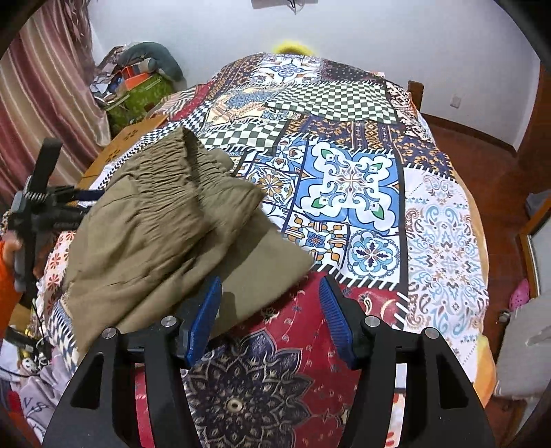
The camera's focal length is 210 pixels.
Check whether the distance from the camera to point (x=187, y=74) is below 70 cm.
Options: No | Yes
No
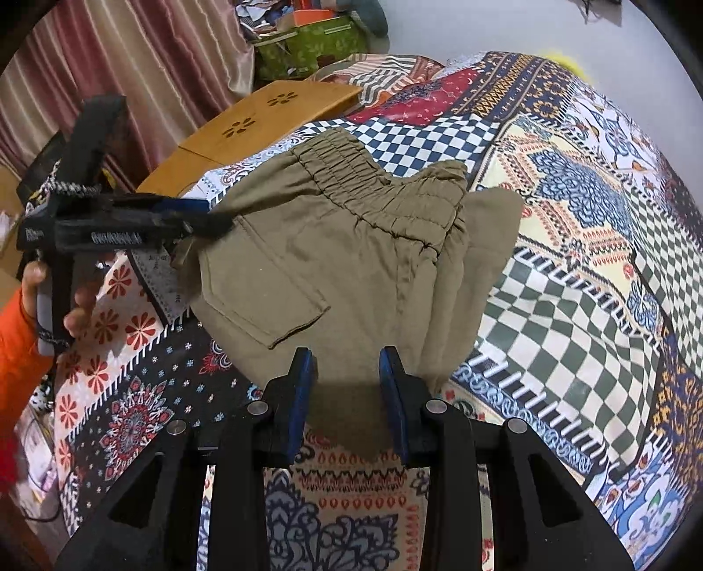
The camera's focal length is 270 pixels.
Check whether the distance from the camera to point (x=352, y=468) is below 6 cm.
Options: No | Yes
No
